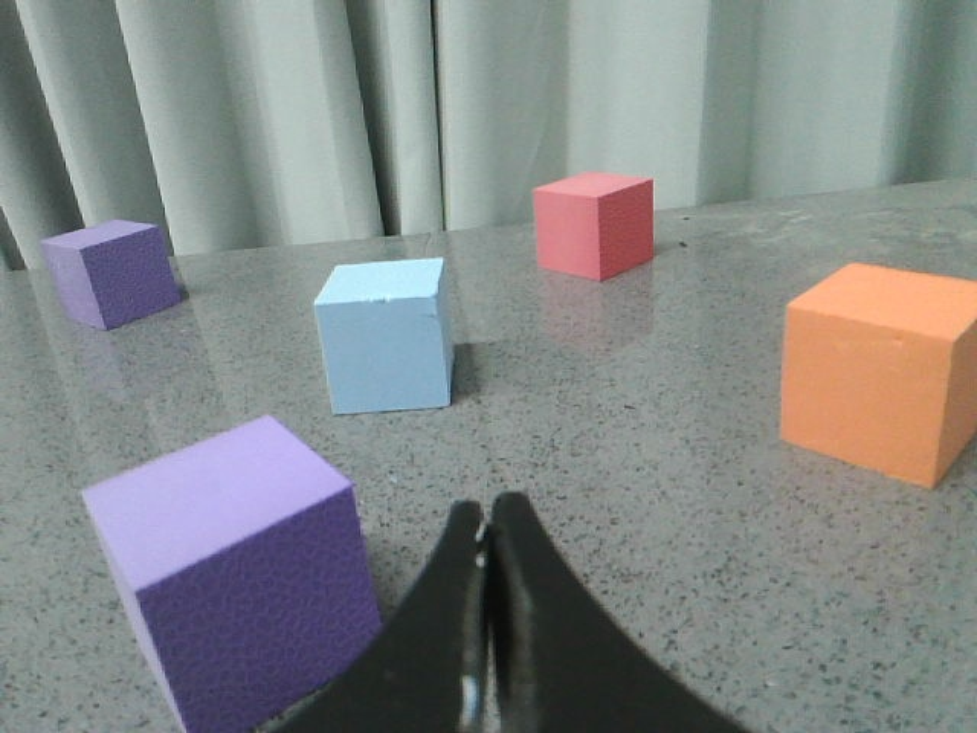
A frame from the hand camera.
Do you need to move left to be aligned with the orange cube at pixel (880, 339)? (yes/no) No
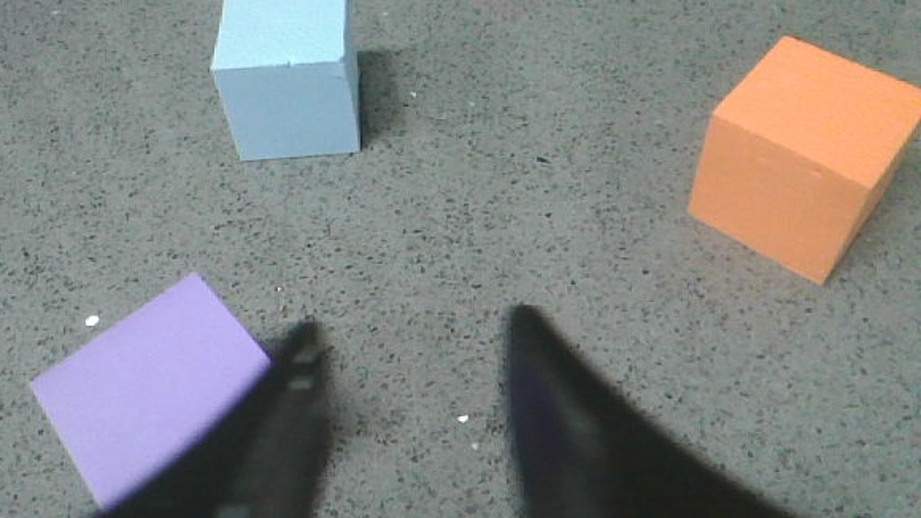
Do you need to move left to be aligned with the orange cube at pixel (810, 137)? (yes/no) No
